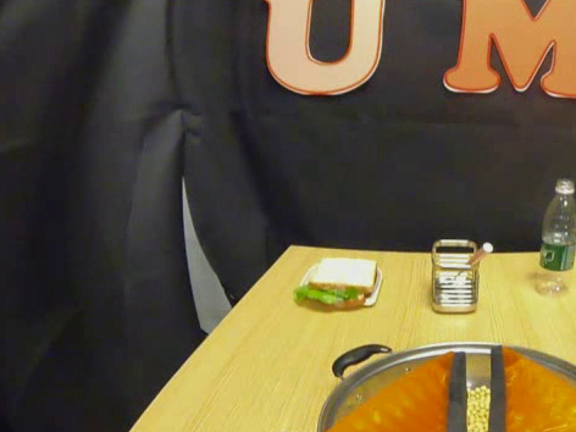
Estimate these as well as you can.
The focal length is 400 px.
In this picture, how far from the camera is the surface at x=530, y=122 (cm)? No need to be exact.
68 cm, roughly.
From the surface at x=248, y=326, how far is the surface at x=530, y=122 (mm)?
About 722 mm.
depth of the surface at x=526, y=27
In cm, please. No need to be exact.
Around 60 cm.
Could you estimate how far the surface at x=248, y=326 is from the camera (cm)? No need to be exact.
61 cm, roughly.
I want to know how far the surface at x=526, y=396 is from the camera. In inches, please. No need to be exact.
Roughly 4 in.
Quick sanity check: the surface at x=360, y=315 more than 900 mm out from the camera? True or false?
False
